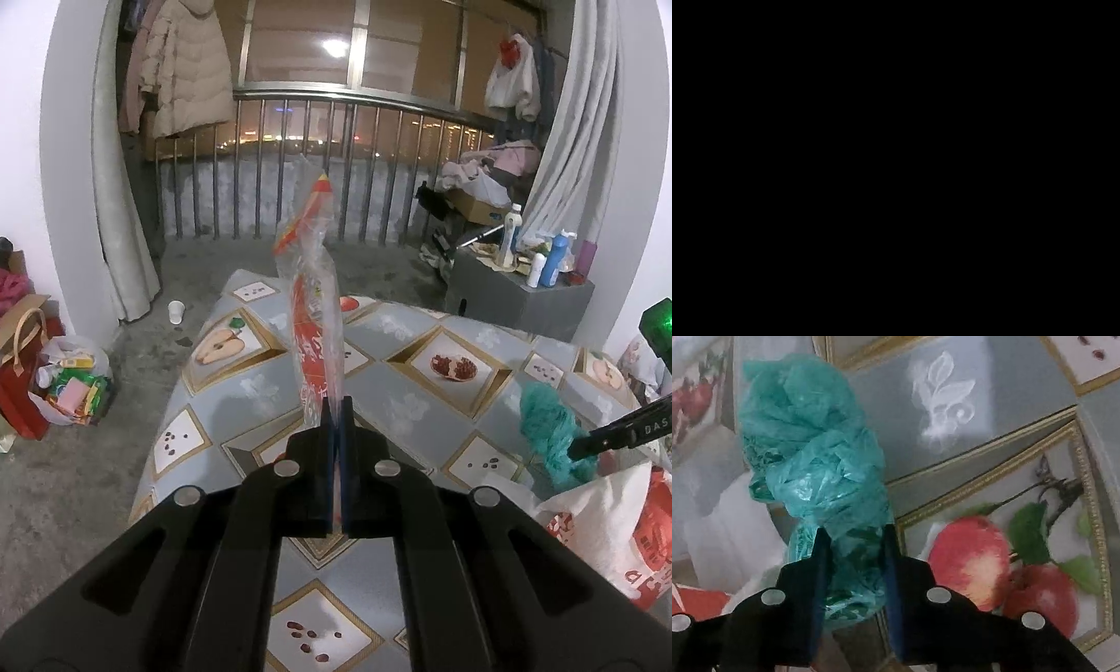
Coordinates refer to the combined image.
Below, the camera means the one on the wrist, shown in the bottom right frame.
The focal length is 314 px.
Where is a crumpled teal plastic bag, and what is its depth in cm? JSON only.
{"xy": [813, 441], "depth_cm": 11.7}
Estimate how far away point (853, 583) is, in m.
0.112
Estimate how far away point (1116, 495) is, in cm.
11.3
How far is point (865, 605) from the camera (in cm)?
11.6
